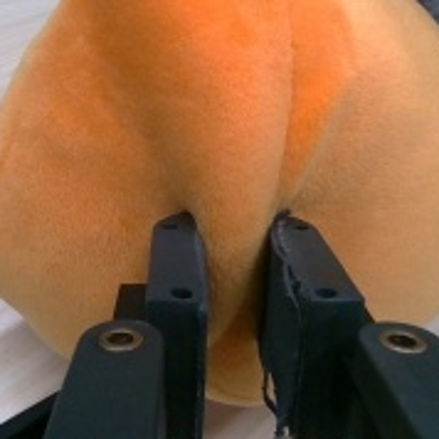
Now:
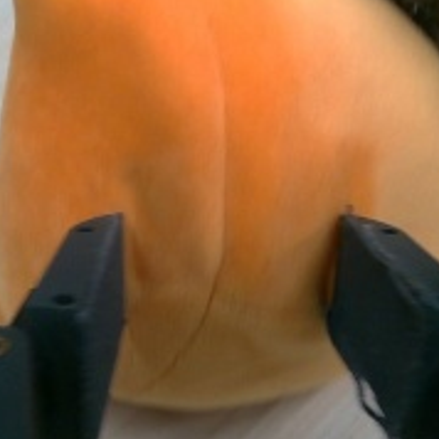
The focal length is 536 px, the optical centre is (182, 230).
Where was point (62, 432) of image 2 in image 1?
on the gripper
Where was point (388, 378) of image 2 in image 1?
on the gripper
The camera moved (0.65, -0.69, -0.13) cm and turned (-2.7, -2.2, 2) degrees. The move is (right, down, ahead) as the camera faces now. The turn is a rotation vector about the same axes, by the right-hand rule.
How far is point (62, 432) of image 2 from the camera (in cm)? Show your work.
Match in image 1: it moves with the camera, so can't triangulate
Depth ~ 7.7 cm
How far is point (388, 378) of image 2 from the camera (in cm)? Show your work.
Match in image 1: it moves with the camera, so can't triangulate
Depth ~ 8.2 cm
